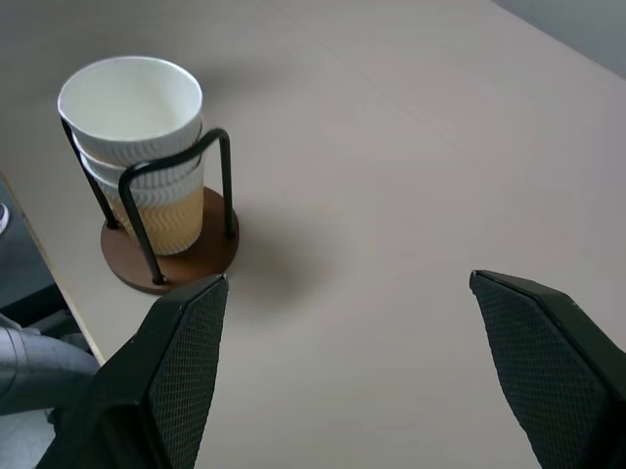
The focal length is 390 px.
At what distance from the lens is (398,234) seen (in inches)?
12.98

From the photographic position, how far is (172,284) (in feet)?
0.90

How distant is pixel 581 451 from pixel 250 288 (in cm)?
23.3

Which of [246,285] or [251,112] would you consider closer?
[246,285]

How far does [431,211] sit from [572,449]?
297 mm

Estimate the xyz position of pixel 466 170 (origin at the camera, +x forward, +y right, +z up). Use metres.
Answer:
(0.387, 0.152, 0.067)

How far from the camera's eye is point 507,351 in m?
0.09

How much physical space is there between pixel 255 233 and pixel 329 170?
99mm

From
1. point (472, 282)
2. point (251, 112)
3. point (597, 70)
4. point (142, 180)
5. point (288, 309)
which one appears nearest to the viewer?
point (472, 282)

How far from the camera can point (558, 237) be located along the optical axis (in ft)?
1.17

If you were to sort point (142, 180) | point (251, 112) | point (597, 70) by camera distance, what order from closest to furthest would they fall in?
point (142, 180)
point (251, 112)
point (597, 70)

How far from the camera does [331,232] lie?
0.32m

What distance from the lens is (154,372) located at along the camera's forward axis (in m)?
0.06

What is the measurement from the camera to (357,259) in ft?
1.01

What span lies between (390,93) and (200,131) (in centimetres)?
29.1

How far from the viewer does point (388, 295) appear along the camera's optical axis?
0.29 metres

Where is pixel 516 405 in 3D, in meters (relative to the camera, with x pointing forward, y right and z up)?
(0.083, 0.043, -0.035)

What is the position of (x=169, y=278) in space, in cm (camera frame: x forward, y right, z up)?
(27.5, -10.1, -2.9)

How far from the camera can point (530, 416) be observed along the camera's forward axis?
0.255 ft

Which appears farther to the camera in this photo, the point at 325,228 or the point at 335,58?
the point at 335,58

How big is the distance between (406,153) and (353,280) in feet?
0.53

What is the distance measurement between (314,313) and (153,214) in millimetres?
127

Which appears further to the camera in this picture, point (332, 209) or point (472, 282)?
point (332, 209)
